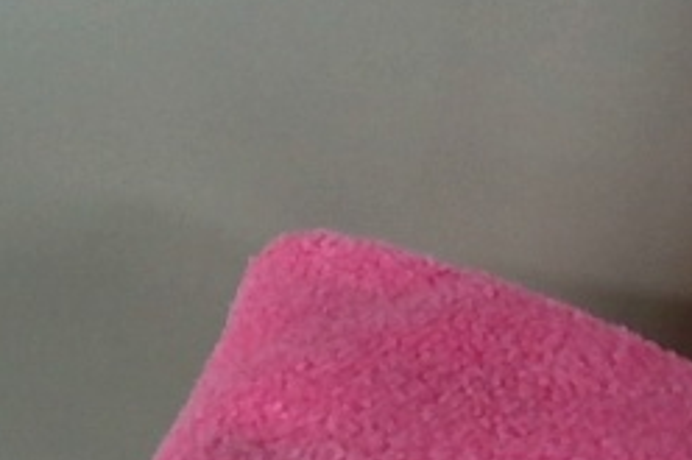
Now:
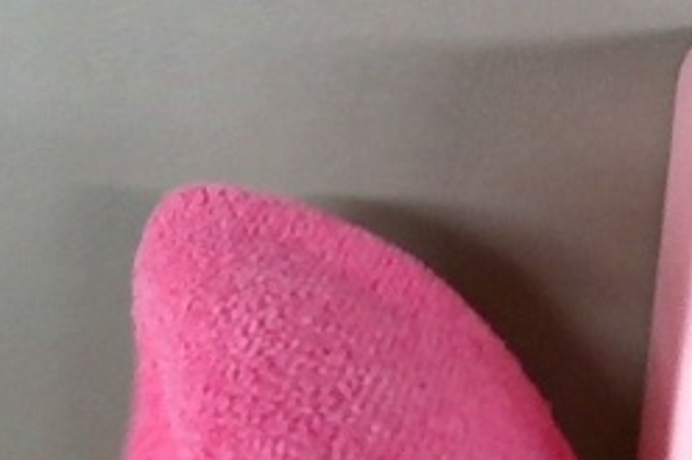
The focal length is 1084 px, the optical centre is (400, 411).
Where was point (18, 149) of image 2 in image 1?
out of view
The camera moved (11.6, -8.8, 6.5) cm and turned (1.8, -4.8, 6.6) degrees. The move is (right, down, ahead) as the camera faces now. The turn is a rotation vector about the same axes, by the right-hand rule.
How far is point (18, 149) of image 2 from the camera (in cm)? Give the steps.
Same point in image 1: out of view, so can't triangulate
Depth ≈ 25.4 cm
